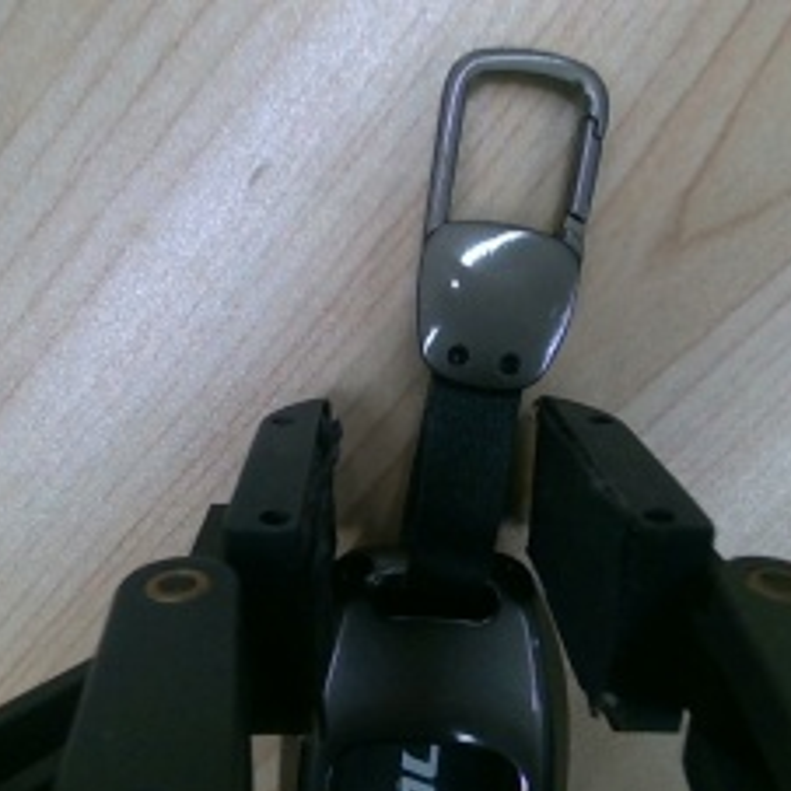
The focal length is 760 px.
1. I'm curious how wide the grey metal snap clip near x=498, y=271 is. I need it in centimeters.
2.1 cm
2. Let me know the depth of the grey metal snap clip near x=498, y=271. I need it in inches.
3.3 in
